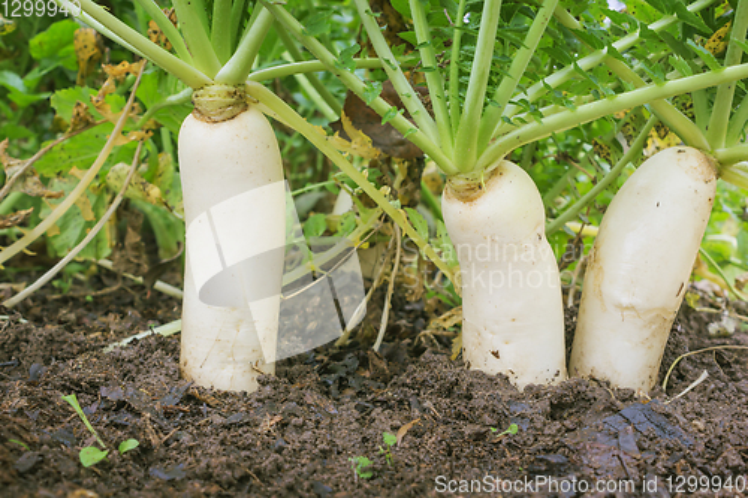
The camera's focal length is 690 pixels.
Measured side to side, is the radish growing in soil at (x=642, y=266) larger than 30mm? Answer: yes
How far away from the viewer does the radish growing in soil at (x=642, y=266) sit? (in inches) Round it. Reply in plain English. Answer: The camera sees the radish growing in soil at (x=642, y=266) at a depth of 21in.
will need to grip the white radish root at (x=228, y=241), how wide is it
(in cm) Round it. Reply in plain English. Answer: The white radish root at (x=228, y=241) is roughly 7cm across.
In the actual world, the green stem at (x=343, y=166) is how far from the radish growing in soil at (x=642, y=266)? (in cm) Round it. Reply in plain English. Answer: The real-world distance between the green stem at (x=343, y=166) and the radish growing in soil at (x=642, y=266) is approximately 24cm.
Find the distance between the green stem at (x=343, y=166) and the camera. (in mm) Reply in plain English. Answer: The green stem at (x=343, y=166) lies at roughly 518mm from the camera.
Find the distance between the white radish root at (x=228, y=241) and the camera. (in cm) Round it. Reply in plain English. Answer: The white radish root at (x=228, y=241) has a depth from the camera of 52cm.
